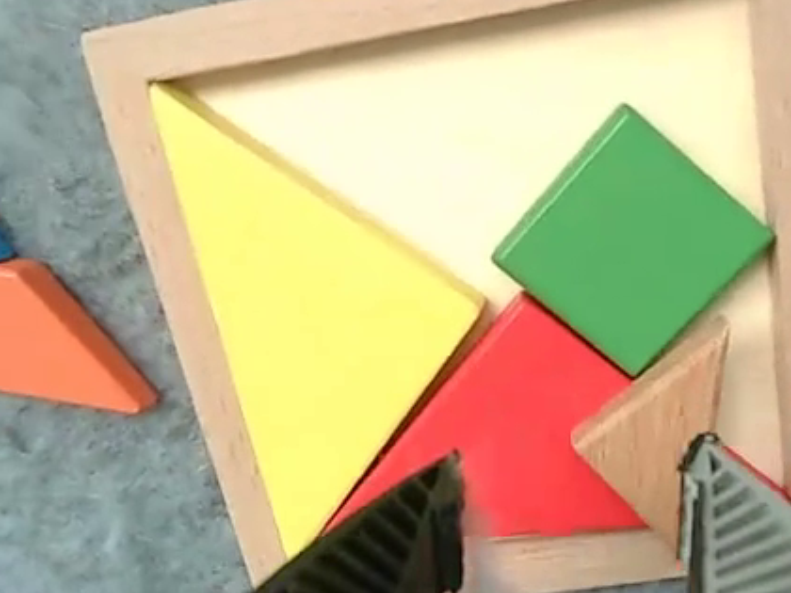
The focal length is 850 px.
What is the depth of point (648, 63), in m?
0.144
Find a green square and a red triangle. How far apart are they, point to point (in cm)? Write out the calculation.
Green square: pixel (633, 241), depth ≈ 14.7 cm
Red triangle: pixel (511, 450), depth ≈ 16.1 cm
Gap across the image ≈ 4.3 cm
Depth gap = 16.1 - 14.7 = 1.4 cm
Distance = sqrt(gap across the image^2 + depth gap^2) = sqrt(4.3^2 + 1.4^2) = 4.5 cm
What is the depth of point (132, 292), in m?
0.164
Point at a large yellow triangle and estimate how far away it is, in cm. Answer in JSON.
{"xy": [294, 307], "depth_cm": 15.2}
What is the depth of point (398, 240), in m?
0.154
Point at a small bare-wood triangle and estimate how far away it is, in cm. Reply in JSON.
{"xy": [661, 433], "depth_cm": 14.9}
